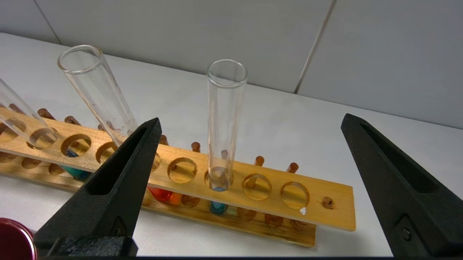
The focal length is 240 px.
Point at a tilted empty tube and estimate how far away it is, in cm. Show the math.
Position in the image: (98, 94)
Endpoints: (85, 103), (115, 81)
Apparent span = √((115 − 85)² + (103 − 81)²) = 37 px
Real span ≈ 1.7 cm
Distance = focal length × real span / apparent span = 240 × 1.7 / 37 = 11.0 cm
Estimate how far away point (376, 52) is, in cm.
28.3
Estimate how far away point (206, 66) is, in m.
0.36
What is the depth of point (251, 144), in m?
0.31
